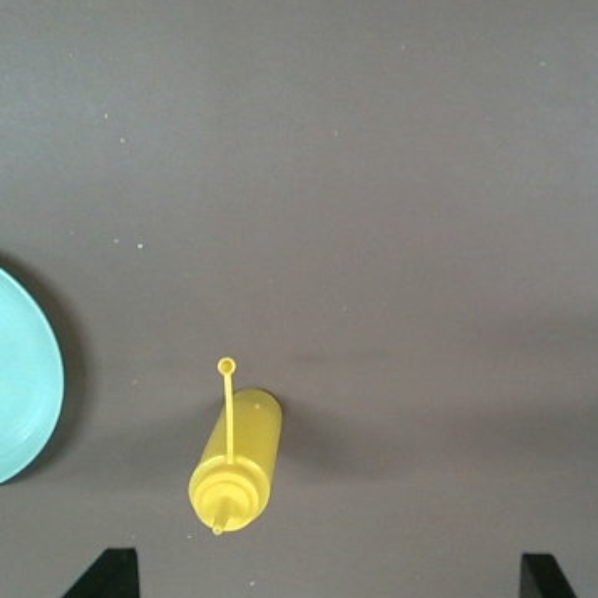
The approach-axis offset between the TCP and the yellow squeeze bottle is 8.2 inches.
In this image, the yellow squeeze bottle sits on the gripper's left.
